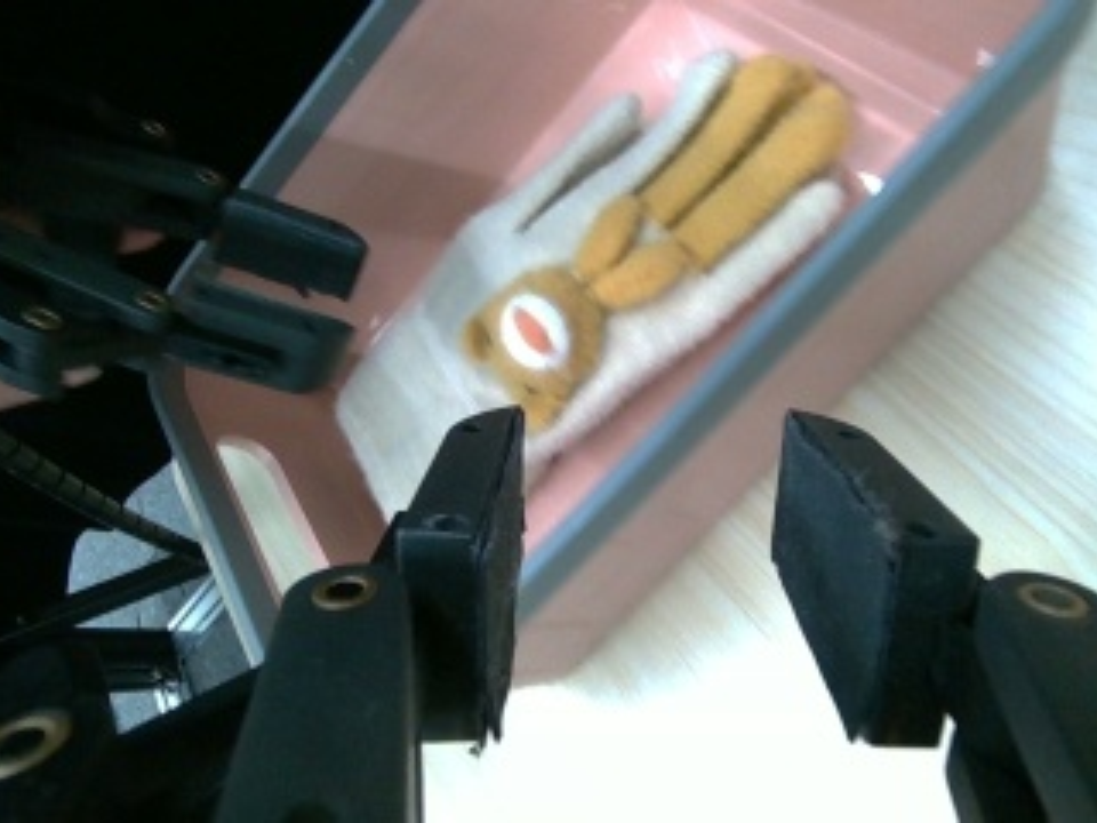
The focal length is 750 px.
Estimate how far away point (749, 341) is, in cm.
15.2
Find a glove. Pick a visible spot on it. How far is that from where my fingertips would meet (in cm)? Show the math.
Where the fingertips would meet: at (637, 455), depth ≈ 11.2 cm
Glove: at (591, 276), depth ≈ 23.1 cm
Ahead = object depth - fingertip depth = 23.1 - 11.2 = 11.9 cm
Right of the fingertips ≈ -0.5 cm
Down from the fingertips ≈ -4.8 cm
Straight-line distance = √(ahead² + right² + down²) = √(11.9² + (-0.5)² + (-4.8)²) = 12.8 cm
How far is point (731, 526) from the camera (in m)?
0.237
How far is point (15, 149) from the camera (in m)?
0.184
